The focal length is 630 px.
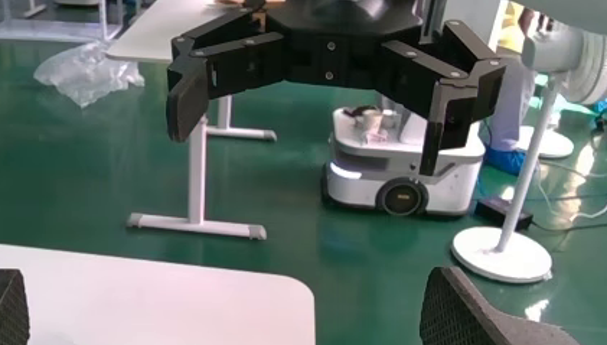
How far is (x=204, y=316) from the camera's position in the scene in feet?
2.608

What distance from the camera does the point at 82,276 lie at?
82.8cm

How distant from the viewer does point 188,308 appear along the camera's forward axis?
0.806 m

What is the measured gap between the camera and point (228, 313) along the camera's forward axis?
2.649 feet

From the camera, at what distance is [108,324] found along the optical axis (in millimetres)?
752
